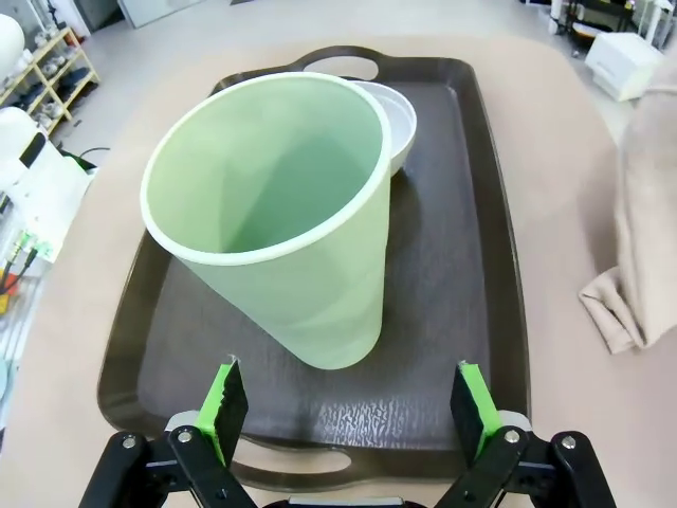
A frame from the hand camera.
Give me the depth of the point at (452,475).
1) 3.4 in
2) 7.1 in
2

Is the point at (119,453) or the tumbler at (275,212) the nearer one?
1) the tumbler at (275,212)
2) the point at (119,453)
2

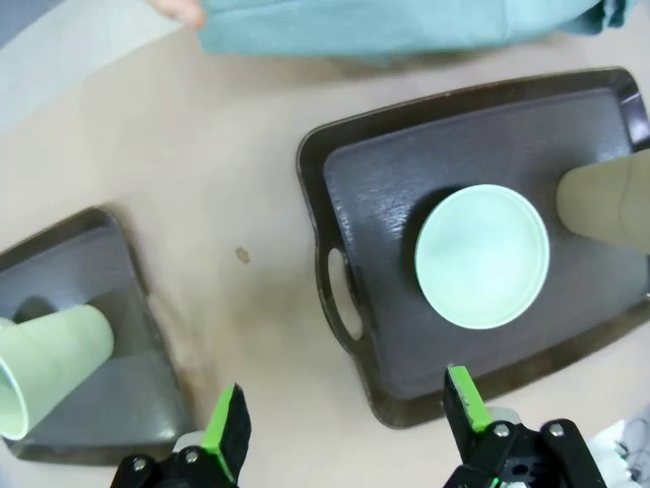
Give me the depth of the point at (293,109).
1) 12.2 in
2) 6.0 in
3) 24.6 in
1

